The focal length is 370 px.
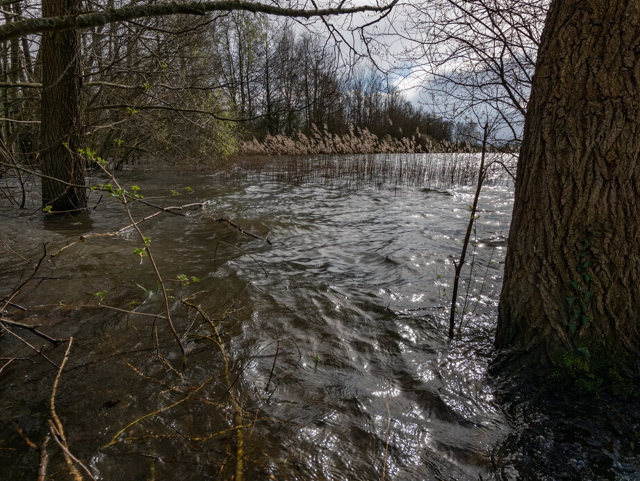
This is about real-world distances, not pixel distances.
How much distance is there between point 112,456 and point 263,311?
63.4 inches

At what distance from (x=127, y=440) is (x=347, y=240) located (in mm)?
4129

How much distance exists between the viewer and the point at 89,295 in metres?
3.33

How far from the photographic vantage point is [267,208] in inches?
312

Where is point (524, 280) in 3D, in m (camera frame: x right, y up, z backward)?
(1.18, -0.23, -2.07)

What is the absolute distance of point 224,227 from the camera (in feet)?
19.8

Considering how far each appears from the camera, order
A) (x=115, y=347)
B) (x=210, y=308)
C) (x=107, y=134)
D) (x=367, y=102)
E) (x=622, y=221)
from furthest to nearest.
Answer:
(x=367, y=102), (x=107, y=134), (x=210, y=308), (x=115, y=347), (x=622, y=221)

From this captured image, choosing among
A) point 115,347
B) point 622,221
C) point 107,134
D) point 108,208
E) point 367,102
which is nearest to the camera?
point 622,221

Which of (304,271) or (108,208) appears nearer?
(304,271)

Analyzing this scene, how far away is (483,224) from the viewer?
6.67 meters

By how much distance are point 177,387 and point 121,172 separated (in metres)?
13.7

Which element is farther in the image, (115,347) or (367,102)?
(367,102)

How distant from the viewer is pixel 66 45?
211 inches

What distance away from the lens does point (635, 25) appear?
5.37 ft

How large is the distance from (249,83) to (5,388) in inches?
163

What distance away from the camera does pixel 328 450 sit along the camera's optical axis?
5.68 ft

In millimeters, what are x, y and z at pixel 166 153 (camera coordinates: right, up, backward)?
(-5522, 3138, -14077)

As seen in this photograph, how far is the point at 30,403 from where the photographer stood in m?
2.00

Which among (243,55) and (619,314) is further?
(243,55)

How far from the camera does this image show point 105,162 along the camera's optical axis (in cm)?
280

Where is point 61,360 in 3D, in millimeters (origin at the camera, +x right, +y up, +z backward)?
(-1597, -747, -2416)

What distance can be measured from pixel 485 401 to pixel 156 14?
348 cm

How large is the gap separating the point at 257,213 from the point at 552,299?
6.02 metres
